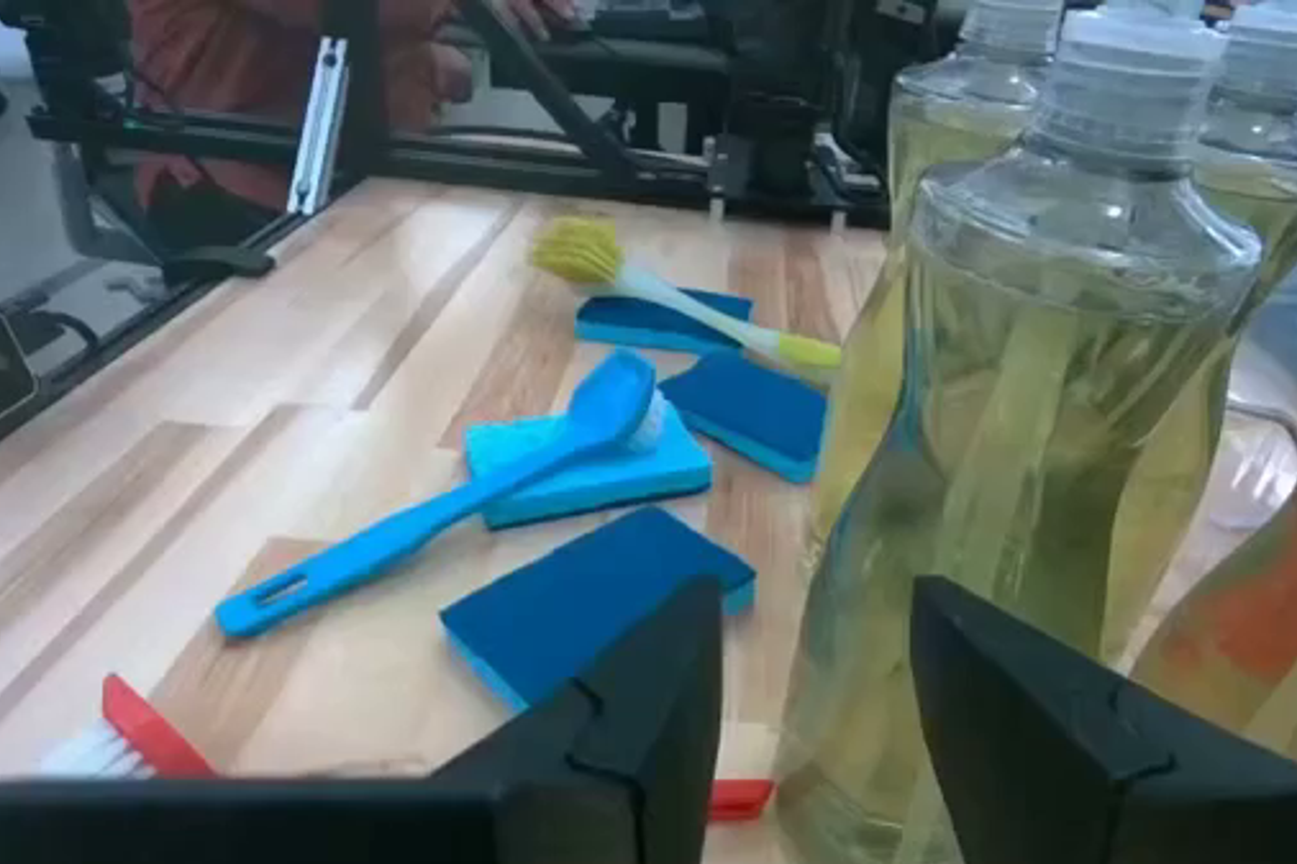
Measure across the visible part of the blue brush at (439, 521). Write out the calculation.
Real span ≈ 17.5 cm
Endpoints: (299, 611), (651, 387)
Span in pixels = √((651 - 299)² + (611 - 387)²) = 417 px
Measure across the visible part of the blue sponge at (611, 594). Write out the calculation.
Real span ≈ 10.3 cm
Endpoints: (467, 660), (719, 546)
Span in pixels = √((719 - 467)² + (660 - 546)²) = 277 px
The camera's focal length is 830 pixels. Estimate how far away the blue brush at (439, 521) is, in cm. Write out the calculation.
Distance = focal length × real span / span in pixels = 830 × 17.5 / 417 = 34.8 cm
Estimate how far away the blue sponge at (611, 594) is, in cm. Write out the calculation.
Distance = focal length × real span / span in pixels = 830 × 10.3 / 277 = 30.9 cm
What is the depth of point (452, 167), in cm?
71.7
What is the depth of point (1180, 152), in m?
0.141
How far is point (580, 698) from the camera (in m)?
0.071
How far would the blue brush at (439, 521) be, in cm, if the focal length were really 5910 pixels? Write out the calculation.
Distance = focal length × real span / span in pixels = 5910 × 17.5 / 417 = 248.0 cm
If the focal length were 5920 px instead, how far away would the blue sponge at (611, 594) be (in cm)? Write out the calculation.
Distance = focal length × real span / span in pixels = 5920 × 10.3 / 277 = 220.1 cm
